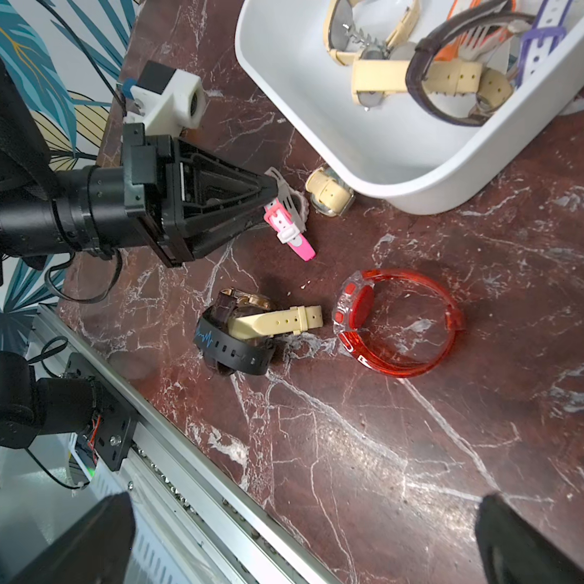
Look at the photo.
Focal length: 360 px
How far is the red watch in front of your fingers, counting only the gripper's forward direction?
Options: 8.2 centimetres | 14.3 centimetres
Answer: 14.3 centimetres
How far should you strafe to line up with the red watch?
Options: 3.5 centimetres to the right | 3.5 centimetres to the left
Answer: 3.5 centimetres to the right
